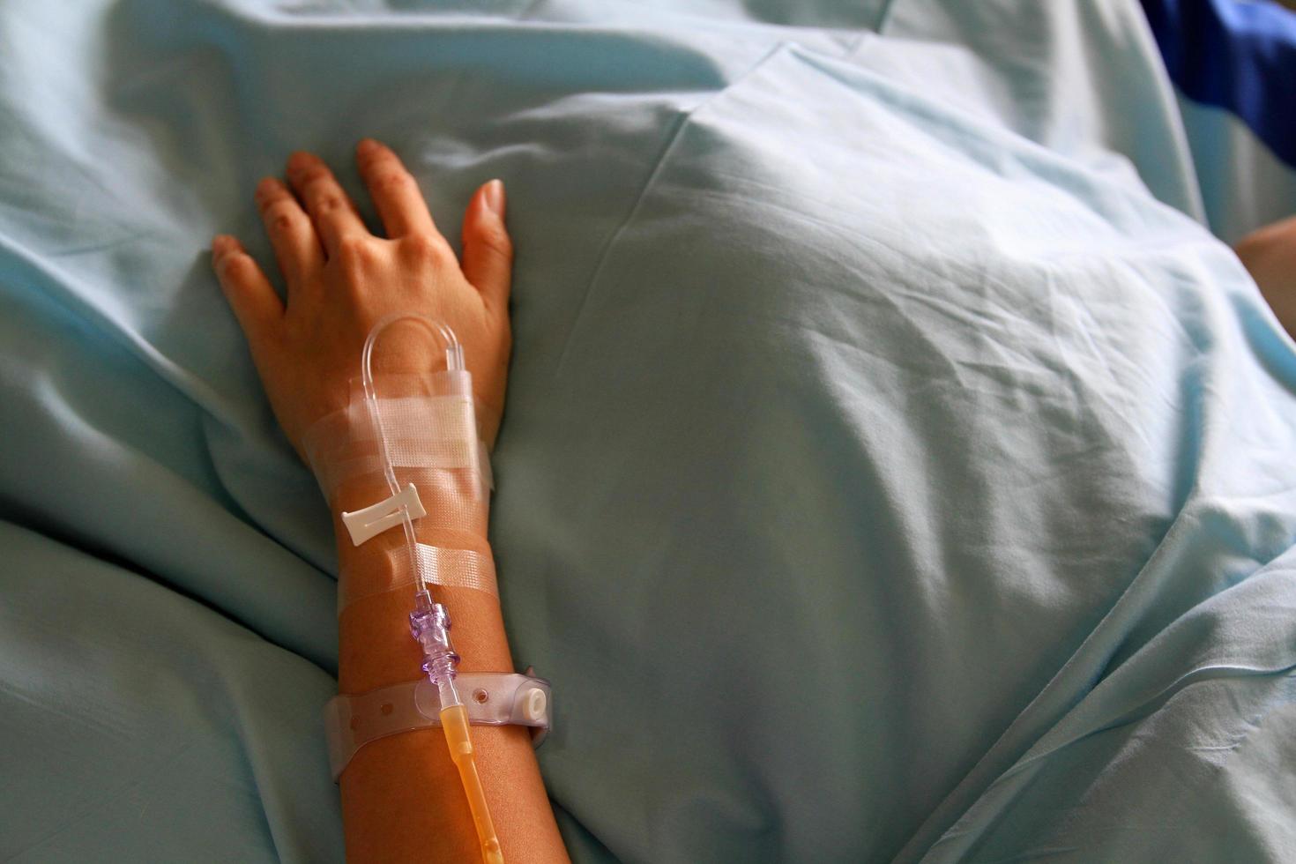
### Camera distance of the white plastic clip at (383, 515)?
57.1cm

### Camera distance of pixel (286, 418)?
61.1cm

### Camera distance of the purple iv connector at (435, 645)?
54.7cm

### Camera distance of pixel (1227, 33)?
80.5cm

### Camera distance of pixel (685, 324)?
58.7cm

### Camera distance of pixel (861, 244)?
59.3cm

